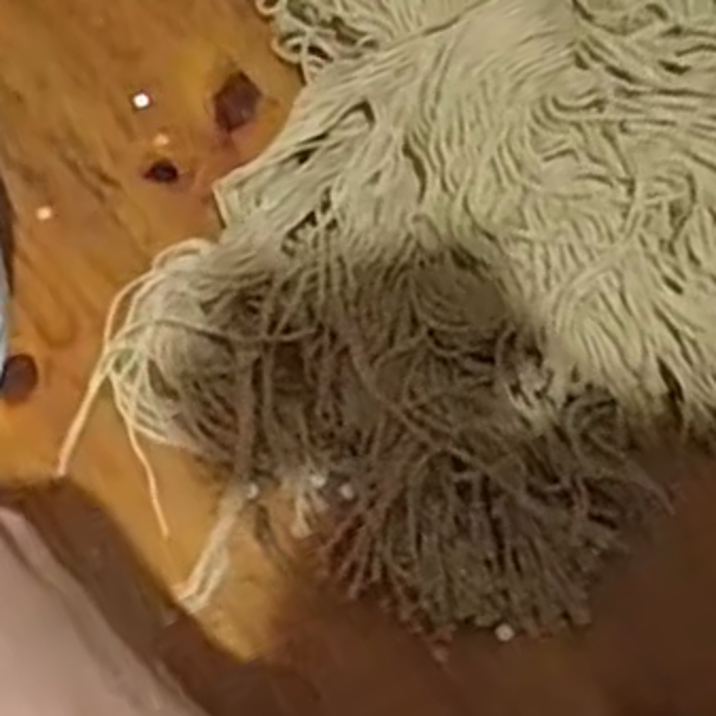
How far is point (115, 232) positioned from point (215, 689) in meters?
0.162

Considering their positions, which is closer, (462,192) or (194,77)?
(462,192)

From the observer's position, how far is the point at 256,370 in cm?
41.0

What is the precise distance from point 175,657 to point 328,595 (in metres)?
0.048

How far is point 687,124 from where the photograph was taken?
1.368 feet

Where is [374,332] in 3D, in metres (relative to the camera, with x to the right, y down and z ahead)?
(0.005, -0.008, 0.404)

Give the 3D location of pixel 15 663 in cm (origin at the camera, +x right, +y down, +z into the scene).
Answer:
(-5.9, 5.3, 22.4)

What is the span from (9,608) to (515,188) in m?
0.234

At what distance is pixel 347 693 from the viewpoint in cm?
37.7

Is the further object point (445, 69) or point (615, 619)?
point (445, 69)

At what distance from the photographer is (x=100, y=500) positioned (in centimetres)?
39.5

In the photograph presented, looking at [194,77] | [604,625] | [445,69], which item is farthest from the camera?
[194,77]

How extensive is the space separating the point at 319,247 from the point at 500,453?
0.289ft

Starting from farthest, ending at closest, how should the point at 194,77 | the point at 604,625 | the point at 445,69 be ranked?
1. the point at 194,77
2. the point at 445,69
3. the point at 604,625

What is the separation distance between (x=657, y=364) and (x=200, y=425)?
0.473ft

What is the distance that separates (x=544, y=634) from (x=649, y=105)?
0.563ft

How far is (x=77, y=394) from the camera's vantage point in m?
0.413

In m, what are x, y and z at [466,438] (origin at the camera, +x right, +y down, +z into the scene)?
(0.032, 0.024, 0.389)

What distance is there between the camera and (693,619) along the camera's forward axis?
392mm

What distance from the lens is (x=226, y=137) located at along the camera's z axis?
18.50 inches

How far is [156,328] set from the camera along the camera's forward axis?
1.362ft

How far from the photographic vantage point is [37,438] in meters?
0.405
